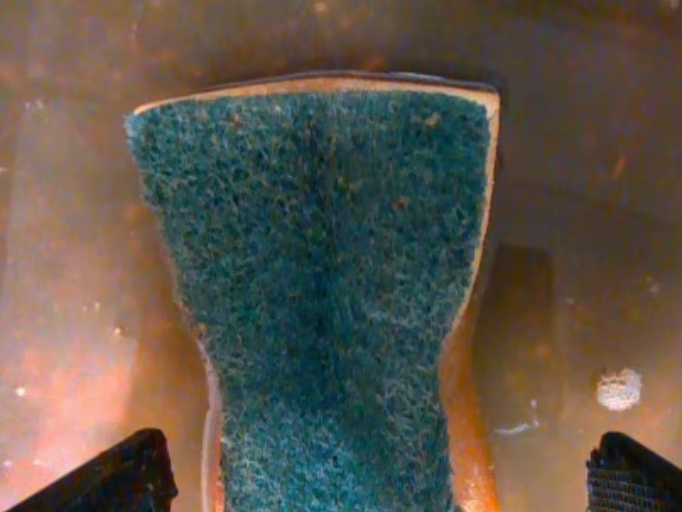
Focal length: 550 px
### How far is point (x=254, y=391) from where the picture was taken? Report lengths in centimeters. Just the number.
9.2

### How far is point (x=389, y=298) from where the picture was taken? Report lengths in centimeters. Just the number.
8.5

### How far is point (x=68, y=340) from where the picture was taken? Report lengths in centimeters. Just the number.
10.9

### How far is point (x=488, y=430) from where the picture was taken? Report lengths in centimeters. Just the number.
10.8

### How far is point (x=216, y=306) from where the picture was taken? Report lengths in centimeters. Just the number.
9.0

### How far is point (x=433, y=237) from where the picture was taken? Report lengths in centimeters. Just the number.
8.2

